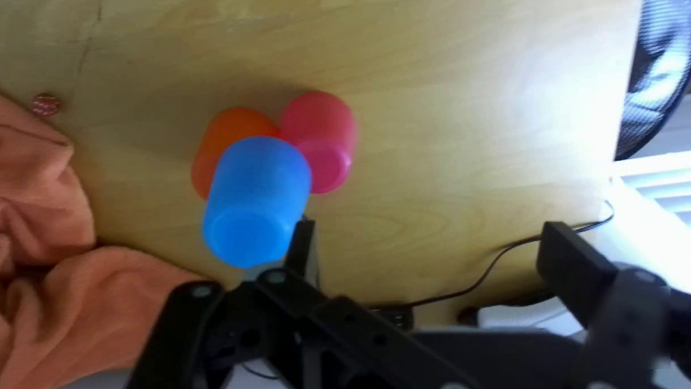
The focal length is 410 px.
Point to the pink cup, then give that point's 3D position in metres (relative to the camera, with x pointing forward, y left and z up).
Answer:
(320, 134), at (0.327, 0.020, 0.047)

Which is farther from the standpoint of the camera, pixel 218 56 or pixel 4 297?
pixel 4 297

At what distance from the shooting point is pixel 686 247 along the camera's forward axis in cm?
54.7

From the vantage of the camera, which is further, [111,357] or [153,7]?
[111,357]

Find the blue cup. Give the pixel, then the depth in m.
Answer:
(257, 196), 0.261 m

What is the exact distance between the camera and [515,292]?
1.707 ft

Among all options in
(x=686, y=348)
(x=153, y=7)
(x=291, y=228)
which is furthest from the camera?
(x=153, y=7)

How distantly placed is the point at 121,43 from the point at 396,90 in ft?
0.817

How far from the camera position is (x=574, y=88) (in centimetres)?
39.5

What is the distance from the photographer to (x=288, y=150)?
31.2 cm

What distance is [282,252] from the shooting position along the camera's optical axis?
0.889 ft

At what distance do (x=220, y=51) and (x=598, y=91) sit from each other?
1.169ft

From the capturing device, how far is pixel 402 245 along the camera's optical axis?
48.0 centimetres

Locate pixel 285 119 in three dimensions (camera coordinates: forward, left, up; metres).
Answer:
(0.380, 0.056, 0.069)

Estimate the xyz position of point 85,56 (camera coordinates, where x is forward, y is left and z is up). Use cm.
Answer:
(36.9, 23.2, 12.2)

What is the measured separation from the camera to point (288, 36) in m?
0.365

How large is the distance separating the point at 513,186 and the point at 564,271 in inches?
12.77

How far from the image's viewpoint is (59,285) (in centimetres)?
41.6

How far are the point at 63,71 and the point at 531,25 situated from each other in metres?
0.421

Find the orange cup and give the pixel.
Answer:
[230, 135]
